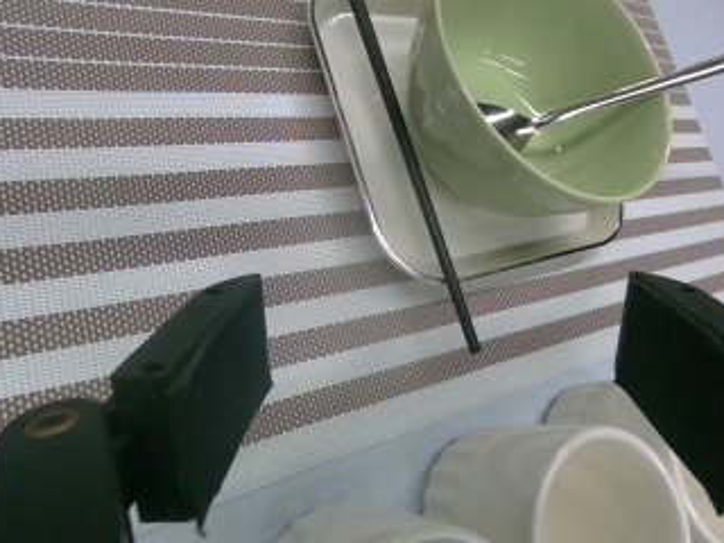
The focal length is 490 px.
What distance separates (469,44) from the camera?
0.750ft

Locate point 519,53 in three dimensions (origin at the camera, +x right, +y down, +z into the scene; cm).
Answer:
(7.9, -10.9, 23.9)

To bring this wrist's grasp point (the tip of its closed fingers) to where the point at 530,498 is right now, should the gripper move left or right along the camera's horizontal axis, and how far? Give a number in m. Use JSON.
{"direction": "right", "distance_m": 0.029}

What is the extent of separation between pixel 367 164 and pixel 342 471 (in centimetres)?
12.7

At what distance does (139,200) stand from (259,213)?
0.042 m

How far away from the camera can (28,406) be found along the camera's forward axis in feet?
0.495

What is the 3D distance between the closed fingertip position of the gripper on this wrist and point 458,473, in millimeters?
88

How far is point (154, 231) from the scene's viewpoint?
17.8 centimetres

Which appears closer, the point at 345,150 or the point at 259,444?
the point at 259,444

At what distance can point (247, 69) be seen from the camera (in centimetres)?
21.0

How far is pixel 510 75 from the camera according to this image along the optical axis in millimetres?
244

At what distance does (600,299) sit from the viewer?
0.840 feet

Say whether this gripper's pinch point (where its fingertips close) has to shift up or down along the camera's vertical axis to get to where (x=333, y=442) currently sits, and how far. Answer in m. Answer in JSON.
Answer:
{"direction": "down", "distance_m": 0.055}

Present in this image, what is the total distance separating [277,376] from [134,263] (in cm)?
6.3

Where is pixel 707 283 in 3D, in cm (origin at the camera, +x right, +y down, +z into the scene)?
(22.1, 0.8, 29.7)

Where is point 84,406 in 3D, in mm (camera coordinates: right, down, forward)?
(-36, 17, 66)

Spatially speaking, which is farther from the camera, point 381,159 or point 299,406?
point 381,159

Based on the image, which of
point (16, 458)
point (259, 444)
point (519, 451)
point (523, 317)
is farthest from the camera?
point (523, 317)

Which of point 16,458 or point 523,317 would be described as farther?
point 523,317

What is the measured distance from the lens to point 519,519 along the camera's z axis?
0.433ft

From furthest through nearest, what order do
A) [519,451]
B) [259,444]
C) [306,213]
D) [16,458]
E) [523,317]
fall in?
[523,317]
[306,213]
[259,444]
[519,451]
[16,458]

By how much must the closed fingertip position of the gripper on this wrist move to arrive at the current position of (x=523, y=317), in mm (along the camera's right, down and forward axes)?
(60, 15, 119)

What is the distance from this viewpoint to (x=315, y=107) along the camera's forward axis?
0.715ft

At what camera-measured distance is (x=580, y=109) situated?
0.719 ft

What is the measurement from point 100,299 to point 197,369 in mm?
114

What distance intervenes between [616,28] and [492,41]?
0.057 m

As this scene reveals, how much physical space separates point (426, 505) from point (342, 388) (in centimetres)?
5.3
